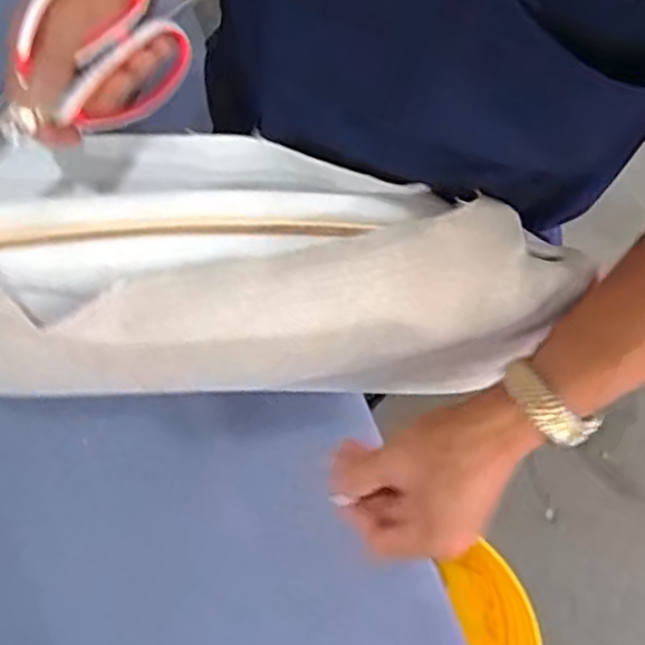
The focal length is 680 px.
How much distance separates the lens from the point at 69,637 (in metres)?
0.55

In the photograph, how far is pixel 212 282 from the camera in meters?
0.38

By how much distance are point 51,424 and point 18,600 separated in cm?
13.3

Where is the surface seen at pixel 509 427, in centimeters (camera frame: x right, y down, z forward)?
(10.3, 5.6, 42.3)

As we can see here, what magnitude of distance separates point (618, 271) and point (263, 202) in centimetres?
20.6

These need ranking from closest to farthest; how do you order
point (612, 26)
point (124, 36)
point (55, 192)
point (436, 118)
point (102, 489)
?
1. point (612, 26)
2. point (436, 118)
3. point (124, 36)
4. point (55, 192)
5. point (102, 489)

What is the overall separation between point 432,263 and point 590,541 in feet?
3.89

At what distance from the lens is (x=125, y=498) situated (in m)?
0.58

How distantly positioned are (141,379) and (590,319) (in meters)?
0.30

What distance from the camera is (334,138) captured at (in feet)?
1.27

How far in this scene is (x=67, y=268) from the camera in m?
0.38

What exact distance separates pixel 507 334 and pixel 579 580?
3.621 feet

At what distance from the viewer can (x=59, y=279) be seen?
37.8 centimetres

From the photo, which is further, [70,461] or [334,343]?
[70,461]

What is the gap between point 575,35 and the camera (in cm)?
23.0

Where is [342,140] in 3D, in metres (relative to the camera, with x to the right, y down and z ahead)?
(0.011, -0.107, 0.386)

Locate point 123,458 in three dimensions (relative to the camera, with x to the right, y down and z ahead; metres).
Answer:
(-0.171, 0.111, 0.583)

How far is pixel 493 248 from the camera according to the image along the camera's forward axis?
40.0cm

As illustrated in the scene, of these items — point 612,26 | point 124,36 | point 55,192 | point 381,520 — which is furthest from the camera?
point 381,520

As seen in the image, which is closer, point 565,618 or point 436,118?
point 436,118

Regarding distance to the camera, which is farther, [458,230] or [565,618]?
[565,618]

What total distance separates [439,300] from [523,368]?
0.212 feet

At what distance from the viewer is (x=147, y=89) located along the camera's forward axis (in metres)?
0.39
